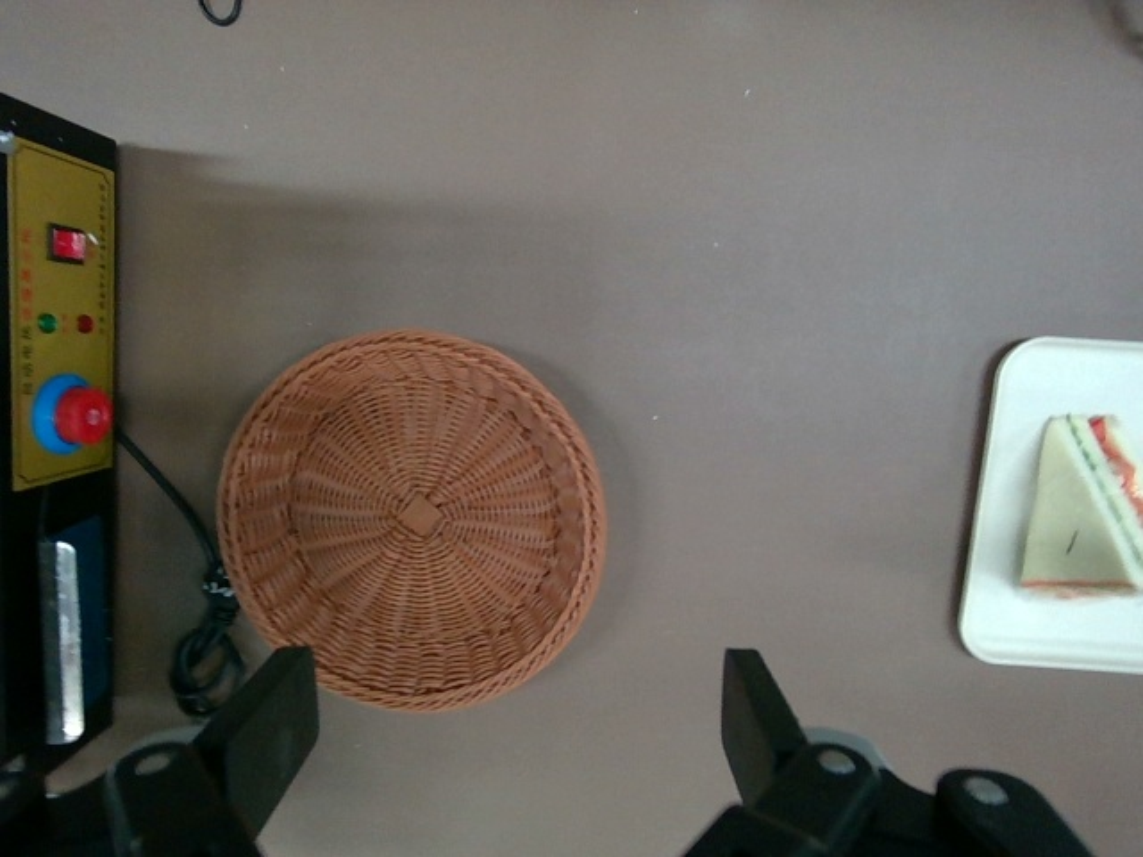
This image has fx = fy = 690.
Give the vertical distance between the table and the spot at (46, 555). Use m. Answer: Its height is 0.104 m.
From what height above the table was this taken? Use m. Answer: The camera is at 0.553 m.
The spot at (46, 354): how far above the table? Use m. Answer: It's 0.088 m up.
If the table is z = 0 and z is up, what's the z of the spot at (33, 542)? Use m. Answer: Its height is 0.102 m.
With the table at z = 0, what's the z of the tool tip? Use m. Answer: The tips are 0.399 m up.
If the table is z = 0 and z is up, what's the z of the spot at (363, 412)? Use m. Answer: Its height is 0.016 m.
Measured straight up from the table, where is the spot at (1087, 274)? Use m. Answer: It's 0.000 m up.
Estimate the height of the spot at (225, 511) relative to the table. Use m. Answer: Its height is 0.055 m.
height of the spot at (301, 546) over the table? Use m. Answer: It's 0.015 m up.
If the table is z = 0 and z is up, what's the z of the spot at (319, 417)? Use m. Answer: Its height is 0.020 m.
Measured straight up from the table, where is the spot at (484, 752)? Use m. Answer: It's 0.000 m up.
